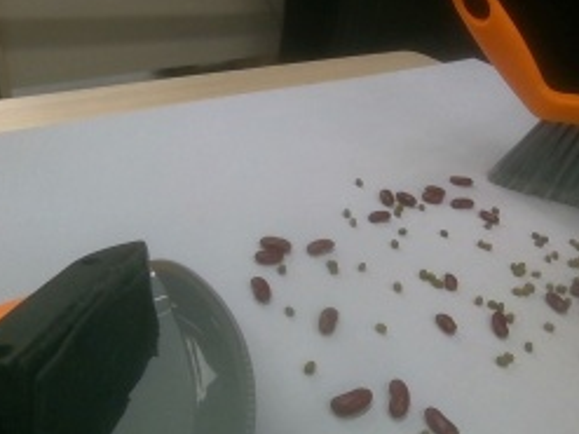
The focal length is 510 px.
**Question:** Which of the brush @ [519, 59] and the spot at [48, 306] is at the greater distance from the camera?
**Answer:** The brush @ [519, 59].

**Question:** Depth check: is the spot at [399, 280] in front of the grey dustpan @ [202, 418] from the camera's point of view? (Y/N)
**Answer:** N.

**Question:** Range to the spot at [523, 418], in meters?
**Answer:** Approx. 0.203 m.

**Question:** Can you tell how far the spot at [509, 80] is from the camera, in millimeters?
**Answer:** Approx. 338 mm.

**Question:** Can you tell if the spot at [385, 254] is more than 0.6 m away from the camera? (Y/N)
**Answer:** N.

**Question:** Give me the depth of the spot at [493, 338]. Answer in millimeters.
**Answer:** Approx. 240 mm.

